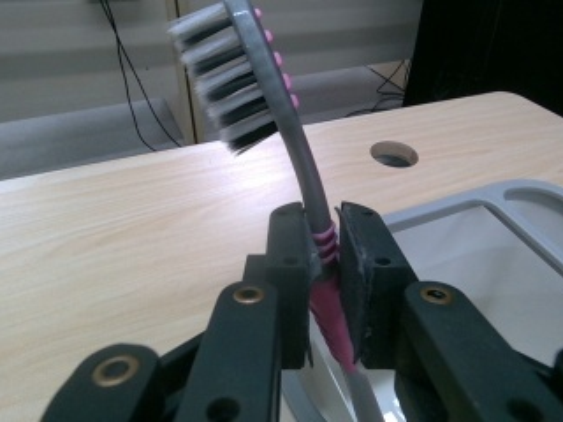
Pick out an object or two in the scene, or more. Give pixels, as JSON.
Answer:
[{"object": "pink-and-grey plastic toothbrush", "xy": [299, 150]}]

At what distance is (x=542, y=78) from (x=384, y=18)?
68.4 centimetres

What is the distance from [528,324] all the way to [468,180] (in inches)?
8.04

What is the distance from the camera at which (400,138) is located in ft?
1.391

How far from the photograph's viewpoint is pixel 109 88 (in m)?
1.254

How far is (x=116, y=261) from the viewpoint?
285 mm

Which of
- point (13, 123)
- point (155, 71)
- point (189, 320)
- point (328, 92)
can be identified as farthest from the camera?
point (328, 92)

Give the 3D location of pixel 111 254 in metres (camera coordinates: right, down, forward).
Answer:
(-0.128, 0.033, 0.289)

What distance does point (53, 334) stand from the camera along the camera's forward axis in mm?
239

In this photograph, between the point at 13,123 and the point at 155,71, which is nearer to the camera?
the point at 155,71

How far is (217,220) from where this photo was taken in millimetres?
320

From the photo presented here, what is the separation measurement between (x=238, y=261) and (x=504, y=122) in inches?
14.87

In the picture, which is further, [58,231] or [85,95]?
[85,95]

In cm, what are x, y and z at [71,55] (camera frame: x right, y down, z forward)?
(-63.4, -47.0, 115.0)

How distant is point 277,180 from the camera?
0.362 m

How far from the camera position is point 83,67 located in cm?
118.5

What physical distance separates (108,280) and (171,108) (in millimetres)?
1245

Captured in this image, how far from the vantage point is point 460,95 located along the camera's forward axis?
52.04 inches
